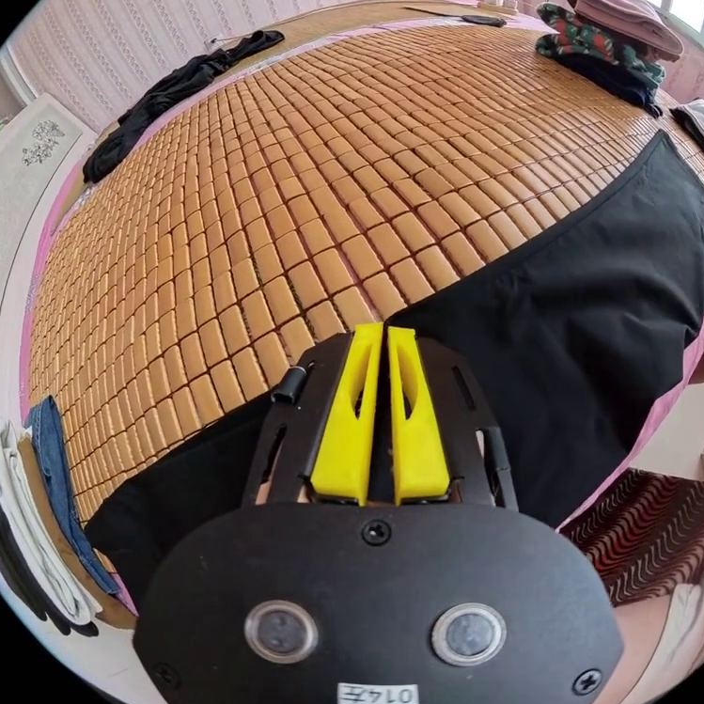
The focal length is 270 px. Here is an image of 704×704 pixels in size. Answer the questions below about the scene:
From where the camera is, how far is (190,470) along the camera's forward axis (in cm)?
21.0

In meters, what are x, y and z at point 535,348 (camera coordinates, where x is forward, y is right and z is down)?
(0.176, 0.142, 0.000)

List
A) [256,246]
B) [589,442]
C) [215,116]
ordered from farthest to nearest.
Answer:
[215,116] > [256,246] > [589,442]

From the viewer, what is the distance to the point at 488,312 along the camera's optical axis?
0.626 feet

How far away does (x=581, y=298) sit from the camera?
0.563 feet

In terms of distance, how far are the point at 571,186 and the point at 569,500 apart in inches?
13.00

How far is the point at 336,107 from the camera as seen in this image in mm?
304

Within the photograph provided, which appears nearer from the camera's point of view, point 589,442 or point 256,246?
point 589,442

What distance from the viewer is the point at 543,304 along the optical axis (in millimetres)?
181

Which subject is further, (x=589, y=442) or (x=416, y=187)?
(x=416, y=187)

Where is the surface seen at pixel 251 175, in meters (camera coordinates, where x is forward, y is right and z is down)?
(0.290, -0.141, -0.226)

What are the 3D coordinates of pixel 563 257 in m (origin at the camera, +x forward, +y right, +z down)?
(0.184, 0.194, -0.085)

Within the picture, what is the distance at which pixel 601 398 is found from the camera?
0.506 ft

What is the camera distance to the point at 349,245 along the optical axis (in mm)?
229

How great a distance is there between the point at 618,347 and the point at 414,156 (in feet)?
0.95

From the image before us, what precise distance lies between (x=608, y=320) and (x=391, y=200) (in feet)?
0.78

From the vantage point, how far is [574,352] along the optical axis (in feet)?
0.55

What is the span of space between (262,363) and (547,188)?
345 millimetres

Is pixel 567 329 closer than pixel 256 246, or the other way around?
pixel 567 329

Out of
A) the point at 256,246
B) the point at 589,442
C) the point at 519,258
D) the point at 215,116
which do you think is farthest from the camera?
the point at 215,116

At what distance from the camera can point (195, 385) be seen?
23.5 centimetres

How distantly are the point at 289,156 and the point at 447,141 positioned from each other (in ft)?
0.67

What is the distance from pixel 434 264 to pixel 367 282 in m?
0.06
